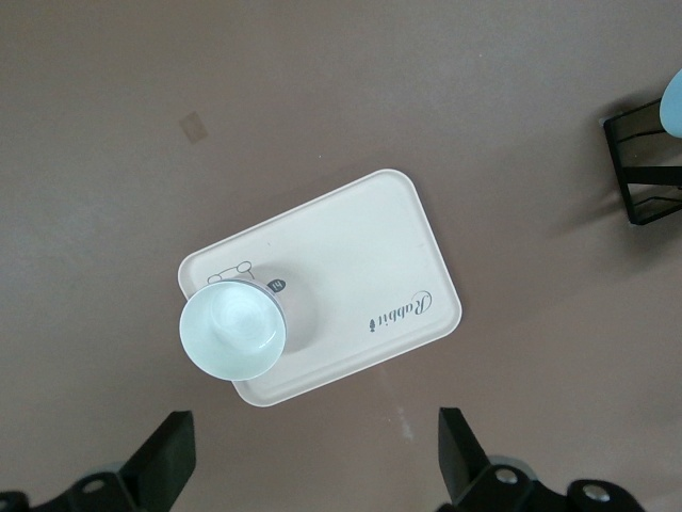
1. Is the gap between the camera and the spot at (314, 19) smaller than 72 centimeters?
yes
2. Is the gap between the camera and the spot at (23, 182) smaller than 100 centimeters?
yes
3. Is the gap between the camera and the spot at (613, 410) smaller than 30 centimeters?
no
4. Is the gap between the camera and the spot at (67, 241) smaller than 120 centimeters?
yes
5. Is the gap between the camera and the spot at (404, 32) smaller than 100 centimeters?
yes
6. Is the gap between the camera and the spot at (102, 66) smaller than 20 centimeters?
no
